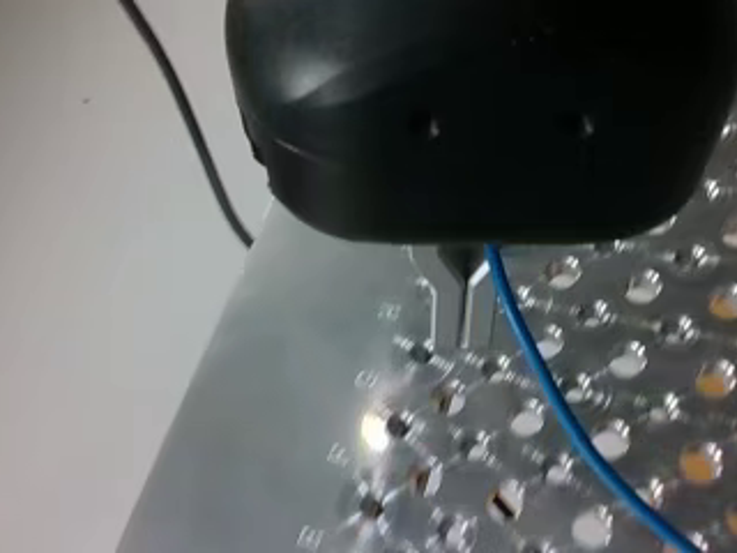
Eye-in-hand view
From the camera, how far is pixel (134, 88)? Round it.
28 cm.
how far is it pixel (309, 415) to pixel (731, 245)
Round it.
12 cm.
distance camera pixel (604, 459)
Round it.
16 cm.
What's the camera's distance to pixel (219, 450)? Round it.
19 cm.
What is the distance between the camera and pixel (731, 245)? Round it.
18 cm.
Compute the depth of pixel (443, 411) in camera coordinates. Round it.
18 cm.
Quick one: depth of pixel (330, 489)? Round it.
18 cm.
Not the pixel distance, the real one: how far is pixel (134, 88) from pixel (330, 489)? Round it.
18 cm.
